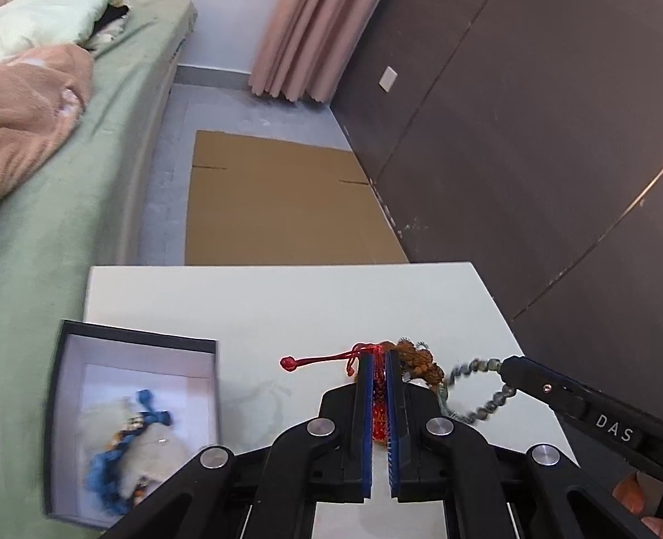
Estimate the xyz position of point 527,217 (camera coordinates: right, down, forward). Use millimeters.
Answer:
(469, -128, 725)

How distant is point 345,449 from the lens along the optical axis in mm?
75

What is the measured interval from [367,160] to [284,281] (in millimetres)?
1177

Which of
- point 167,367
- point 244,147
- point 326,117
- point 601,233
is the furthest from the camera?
point 326,117

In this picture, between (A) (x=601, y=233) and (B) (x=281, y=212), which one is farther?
(B) (x=281, y=212)

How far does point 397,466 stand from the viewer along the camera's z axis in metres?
0.069

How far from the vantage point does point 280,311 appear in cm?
30.1

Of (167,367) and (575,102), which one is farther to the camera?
(575,102)

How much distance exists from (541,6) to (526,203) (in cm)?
58.6

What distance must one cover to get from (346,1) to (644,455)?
67.87 inches

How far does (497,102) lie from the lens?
0.783 m

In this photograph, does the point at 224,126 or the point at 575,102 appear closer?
the point at 575,102

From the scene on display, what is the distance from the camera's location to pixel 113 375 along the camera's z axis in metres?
0.205

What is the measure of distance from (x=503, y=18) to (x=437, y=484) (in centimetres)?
113.1

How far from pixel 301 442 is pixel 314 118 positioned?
1718mm

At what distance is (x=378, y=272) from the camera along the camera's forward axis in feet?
1.233

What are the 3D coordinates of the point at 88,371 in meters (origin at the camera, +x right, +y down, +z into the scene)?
(-0.181, 0.072, 0.197)

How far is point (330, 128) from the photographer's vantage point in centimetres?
157.8

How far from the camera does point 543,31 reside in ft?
1.997

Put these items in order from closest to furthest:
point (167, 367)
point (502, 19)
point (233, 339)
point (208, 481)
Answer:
point (208, 481) → point (167, 367) → point (233, 339) → point (502, 19)

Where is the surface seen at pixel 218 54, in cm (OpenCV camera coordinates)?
(-58.4, -103.0, 136.7)

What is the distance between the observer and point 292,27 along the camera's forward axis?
1221mm

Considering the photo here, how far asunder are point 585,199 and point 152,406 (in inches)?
31.74
